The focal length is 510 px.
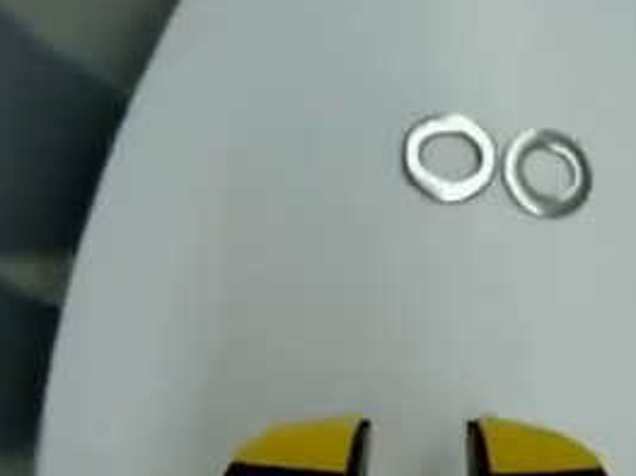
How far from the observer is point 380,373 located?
163 millimetres

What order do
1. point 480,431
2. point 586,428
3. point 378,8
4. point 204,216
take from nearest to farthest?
point 480,431
point 586,428
point 204,216
point 378,8

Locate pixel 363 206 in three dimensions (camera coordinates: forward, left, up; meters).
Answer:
(0.183, -0.016, 0.011)

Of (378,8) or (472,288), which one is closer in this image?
(472,288)

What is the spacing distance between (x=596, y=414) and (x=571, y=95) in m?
0.128

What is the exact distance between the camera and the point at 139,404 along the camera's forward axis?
0.169 m

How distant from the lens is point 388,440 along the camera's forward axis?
6.12 inches

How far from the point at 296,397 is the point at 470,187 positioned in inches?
3.78

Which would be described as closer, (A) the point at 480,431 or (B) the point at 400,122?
(A) the point at 480,431

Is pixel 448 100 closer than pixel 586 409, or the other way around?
pixel 586 409

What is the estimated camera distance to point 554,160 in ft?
0.588

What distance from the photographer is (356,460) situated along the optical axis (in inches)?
3.70

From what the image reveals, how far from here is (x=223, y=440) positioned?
0.531 feet

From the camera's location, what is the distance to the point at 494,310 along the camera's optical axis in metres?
0.165

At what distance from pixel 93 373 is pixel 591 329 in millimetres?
179

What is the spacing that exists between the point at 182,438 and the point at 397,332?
8.3 centimetres

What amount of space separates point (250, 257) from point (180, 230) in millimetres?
30

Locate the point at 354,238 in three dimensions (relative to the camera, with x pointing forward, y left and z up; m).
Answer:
(0.179, -0.013, 0.000)

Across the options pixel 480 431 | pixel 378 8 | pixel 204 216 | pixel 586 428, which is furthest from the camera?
pixel 378 8

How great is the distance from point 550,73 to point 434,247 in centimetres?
9.4

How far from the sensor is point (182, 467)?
16.0cm

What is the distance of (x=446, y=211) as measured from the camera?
7.03 inches

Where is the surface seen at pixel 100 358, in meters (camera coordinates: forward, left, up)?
(0.176, 0.082, -0.045)
